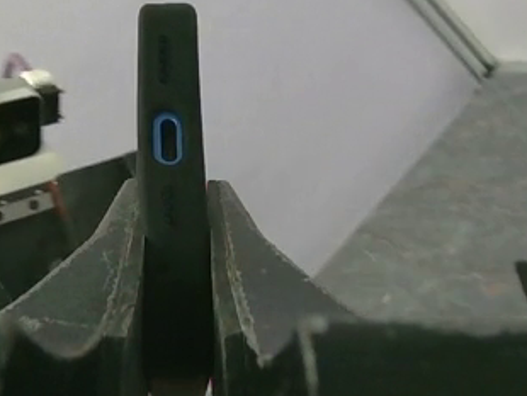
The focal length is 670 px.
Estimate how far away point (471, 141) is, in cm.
79.0
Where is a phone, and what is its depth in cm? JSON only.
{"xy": [170, 174], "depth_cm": 10.9}
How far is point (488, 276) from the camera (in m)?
0.603
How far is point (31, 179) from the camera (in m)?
0.368
